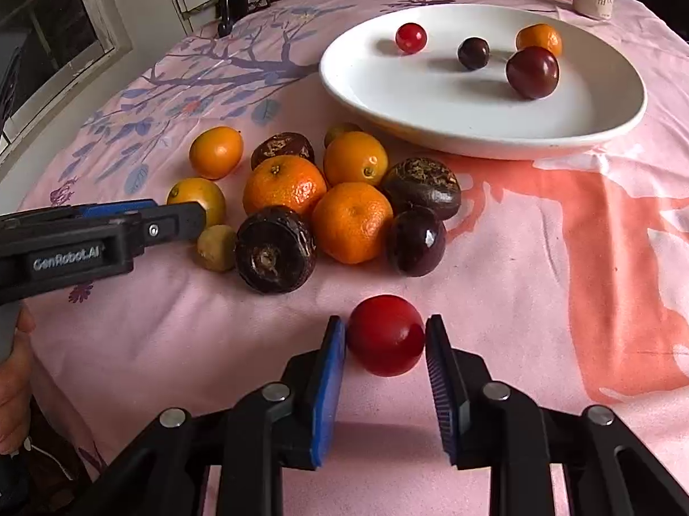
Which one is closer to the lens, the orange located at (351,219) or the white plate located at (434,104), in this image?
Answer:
That would be the orange.
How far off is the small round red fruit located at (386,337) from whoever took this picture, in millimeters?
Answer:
114 millimeters.
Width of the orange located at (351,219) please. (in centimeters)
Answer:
Probably around 3.4 centimeters.
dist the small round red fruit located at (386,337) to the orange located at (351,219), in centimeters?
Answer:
It's about 5.8 centimeters.
